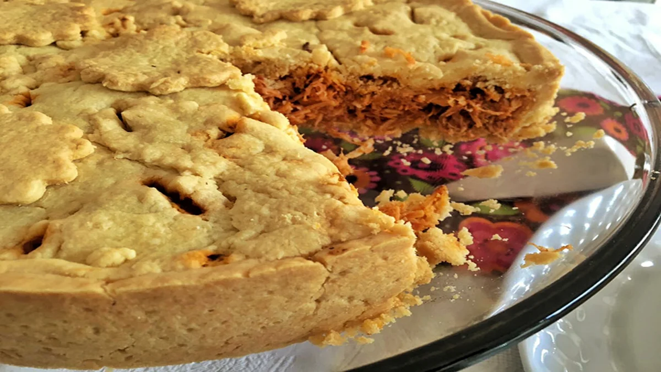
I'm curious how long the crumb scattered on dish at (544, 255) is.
2.4 centimeters
